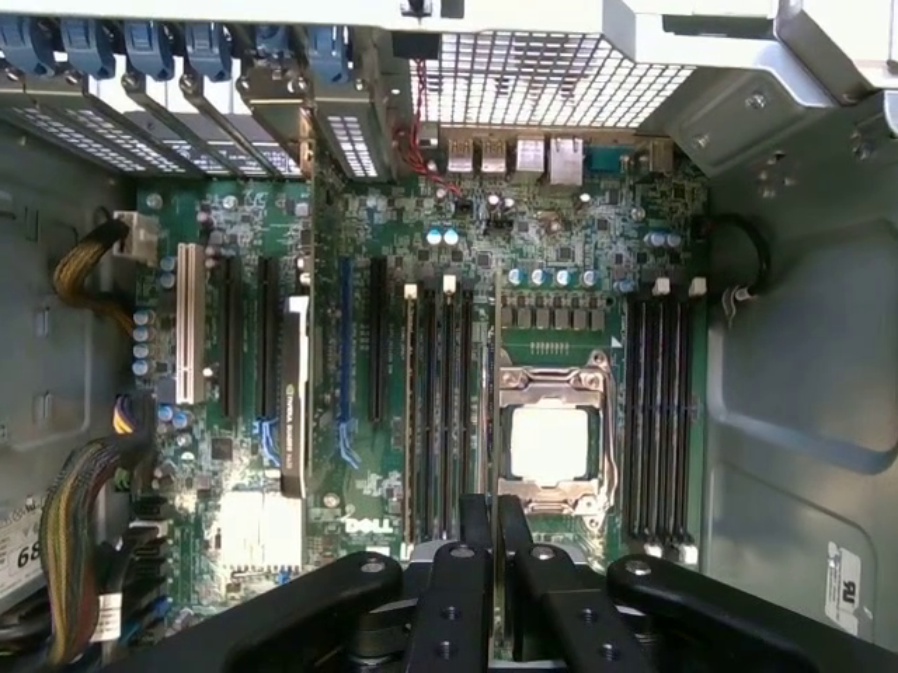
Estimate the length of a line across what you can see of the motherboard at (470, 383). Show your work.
Real span ≈ 30.7 cm
Endpoints: (157, 406), (703, 367)
Span in the image = √((703 − 157)² + (406 − 367)²) = 547 px
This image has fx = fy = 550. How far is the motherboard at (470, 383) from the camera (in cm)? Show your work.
Distance from the camera = focal length × real span / span in the image = 550 × 30.7 / 547 = 30.9 cm
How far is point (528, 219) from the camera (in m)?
0.31
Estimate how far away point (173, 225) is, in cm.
30.5
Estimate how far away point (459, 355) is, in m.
0.31
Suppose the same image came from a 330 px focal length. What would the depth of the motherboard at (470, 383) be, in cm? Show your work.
Distance from the camera = focal length × real span / span in the image = 330 × 30.7 / 547 = 18.5 cm
